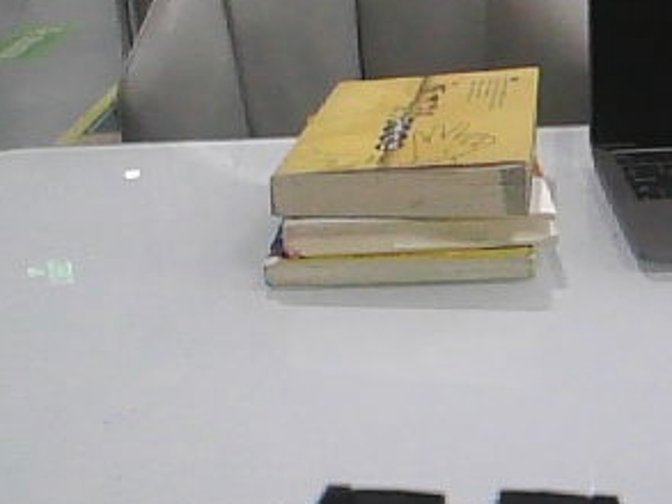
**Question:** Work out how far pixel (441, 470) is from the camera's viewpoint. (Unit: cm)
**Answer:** I'd estimate 46.2 cm.

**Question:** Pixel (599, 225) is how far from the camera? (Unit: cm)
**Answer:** It's about 70.1 cm away.

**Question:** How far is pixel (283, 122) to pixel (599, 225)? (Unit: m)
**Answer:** Around 0.544 m, point to point.

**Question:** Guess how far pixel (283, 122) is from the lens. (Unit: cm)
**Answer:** It's 118.5 cm away.

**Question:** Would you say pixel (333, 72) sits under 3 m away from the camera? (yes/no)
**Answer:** yes

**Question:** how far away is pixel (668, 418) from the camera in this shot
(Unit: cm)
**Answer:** Depth: 48.1 cm.

